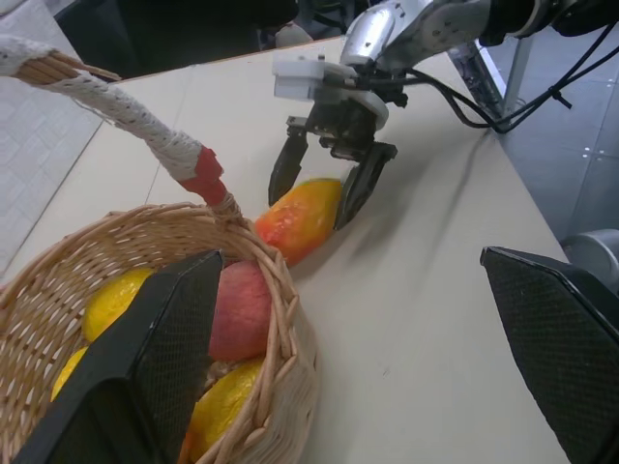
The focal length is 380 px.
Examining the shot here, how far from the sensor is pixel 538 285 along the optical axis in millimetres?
78

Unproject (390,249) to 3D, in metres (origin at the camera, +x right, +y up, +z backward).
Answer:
(0.067, -0.014, -0.321)

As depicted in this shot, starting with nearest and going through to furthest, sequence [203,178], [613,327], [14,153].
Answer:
1. [613,327]
2. [203,178]
3. [14,153]

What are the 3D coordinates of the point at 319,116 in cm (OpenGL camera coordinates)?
(0.8, 9.8, -31.8)

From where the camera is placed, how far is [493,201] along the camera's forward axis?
334 mm

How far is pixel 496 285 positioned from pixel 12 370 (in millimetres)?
282

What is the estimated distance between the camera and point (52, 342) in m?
0.267

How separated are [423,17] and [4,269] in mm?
480

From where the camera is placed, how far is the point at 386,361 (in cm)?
26.0

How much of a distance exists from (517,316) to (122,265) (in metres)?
0.281

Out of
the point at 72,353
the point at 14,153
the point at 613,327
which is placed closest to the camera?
the point at 613,327

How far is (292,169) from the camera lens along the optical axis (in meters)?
0.368

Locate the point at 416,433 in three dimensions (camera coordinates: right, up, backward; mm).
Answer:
(64, -121, -227)

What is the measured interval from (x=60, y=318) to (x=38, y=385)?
4.6 centimetres

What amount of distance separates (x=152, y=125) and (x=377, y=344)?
201mm

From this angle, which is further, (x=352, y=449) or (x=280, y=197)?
(x=280, y=197)

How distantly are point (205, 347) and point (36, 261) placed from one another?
22.7 cm

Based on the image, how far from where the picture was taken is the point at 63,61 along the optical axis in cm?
13.2

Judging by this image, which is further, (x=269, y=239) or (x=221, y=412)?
(x=269, y=239)

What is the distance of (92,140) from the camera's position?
51.5 centimetres

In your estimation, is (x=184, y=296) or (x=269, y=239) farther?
(x=269, y=239)

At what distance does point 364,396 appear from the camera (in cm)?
24.7

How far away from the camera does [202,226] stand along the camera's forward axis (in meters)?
0.274
